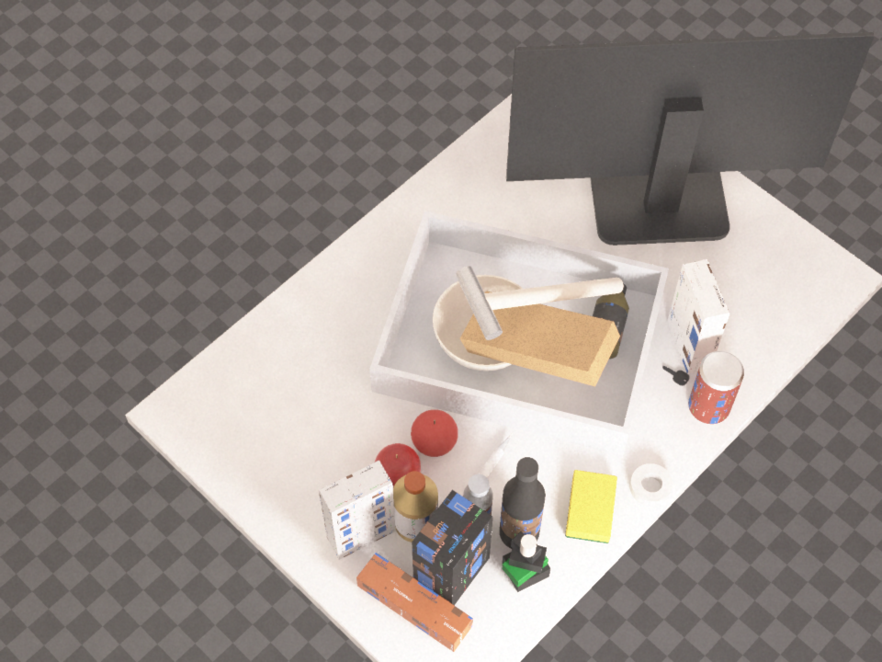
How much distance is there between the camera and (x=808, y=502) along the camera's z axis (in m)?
3.141

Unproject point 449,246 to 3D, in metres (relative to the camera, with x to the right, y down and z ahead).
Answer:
(0.014, -0.138, 2.419)

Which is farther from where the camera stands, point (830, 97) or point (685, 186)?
point (685, 186)

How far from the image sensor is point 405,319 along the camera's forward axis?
7.714 ft

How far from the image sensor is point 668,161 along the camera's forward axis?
231.9 centimetres

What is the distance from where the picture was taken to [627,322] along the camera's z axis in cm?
234.9

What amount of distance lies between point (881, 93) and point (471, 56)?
1032 millimetres

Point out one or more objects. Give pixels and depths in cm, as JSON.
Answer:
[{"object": "hammer", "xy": [525, 297], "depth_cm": 217.9}, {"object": "key", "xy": [678, 376], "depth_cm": 230.1}]

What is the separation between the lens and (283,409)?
2.275 meters

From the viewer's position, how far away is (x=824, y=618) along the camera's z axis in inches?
118.70

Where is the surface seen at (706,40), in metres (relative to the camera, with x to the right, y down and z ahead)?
(0.383, -0.417, 2.118)

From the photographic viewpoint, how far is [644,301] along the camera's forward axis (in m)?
2.369

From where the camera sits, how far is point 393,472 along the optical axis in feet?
7.082

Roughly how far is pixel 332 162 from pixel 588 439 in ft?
5.088

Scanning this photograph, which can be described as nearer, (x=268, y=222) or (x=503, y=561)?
(x=503, y=561)

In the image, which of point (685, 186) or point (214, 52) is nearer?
point (685, 186)

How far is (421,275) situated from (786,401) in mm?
1205

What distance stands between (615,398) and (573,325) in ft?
0.549
